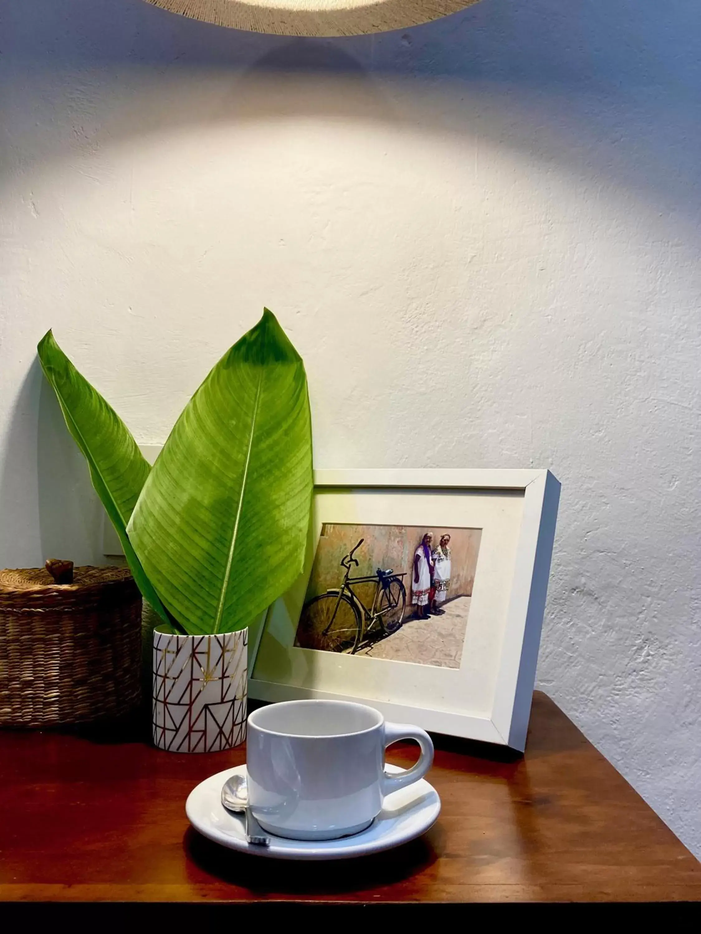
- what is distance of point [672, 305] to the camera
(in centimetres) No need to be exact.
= 100
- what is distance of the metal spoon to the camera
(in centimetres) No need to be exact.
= 62
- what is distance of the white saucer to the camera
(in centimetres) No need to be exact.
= 59
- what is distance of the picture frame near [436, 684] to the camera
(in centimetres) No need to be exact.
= 79
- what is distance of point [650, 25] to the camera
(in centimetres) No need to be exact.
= 102
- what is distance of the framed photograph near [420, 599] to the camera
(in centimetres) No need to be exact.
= 84
